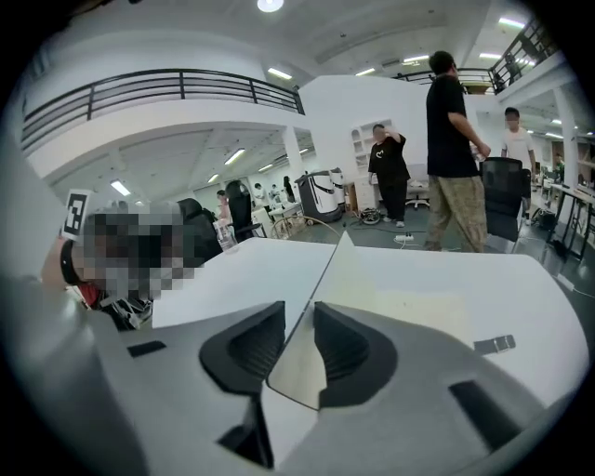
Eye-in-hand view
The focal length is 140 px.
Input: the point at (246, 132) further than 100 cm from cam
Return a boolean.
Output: true
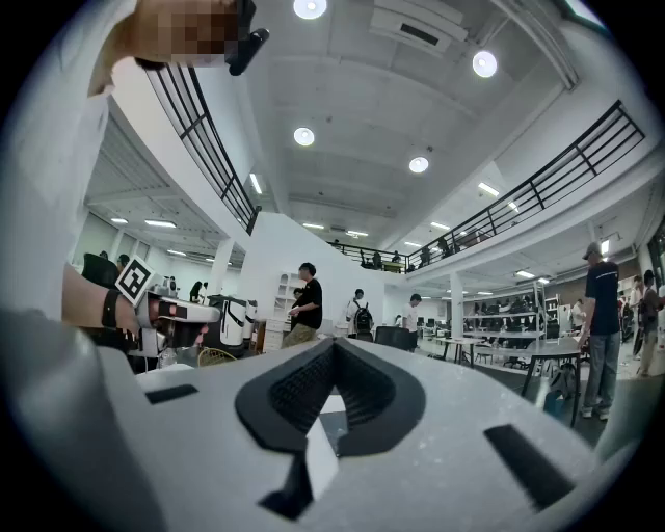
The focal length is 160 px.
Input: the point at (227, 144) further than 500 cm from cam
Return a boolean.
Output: false
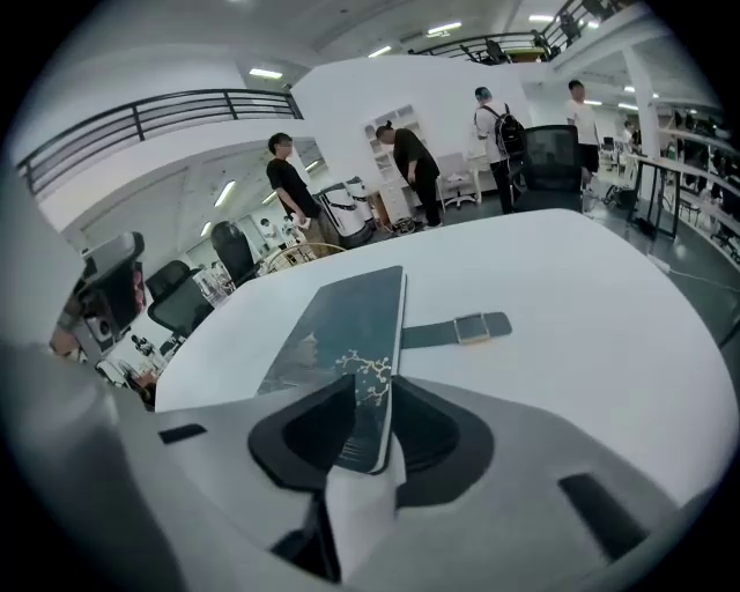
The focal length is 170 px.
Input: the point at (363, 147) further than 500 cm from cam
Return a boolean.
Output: false
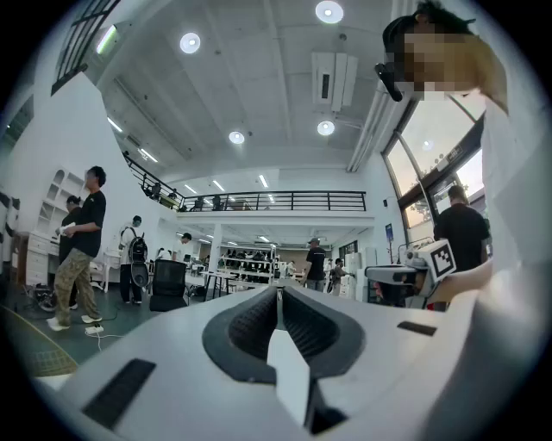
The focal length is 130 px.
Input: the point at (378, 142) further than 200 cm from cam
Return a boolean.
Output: true
